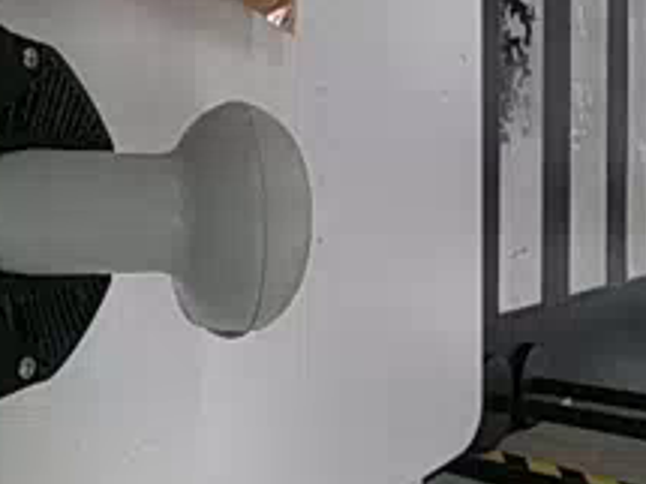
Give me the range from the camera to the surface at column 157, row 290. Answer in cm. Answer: Around 30.0 centimeters.
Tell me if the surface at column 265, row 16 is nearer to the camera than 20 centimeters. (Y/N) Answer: N.
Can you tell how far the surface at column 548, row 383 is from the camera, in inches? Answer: Around 99.8 inches.
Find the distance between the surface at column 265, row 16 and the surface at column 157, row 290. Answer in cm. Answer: Around 14.5 centimeters.
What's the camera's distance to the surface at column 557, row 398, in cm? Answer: Around 253.2 centimeters.
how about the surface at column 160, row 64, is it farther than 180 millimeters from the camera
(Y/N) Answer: Y.
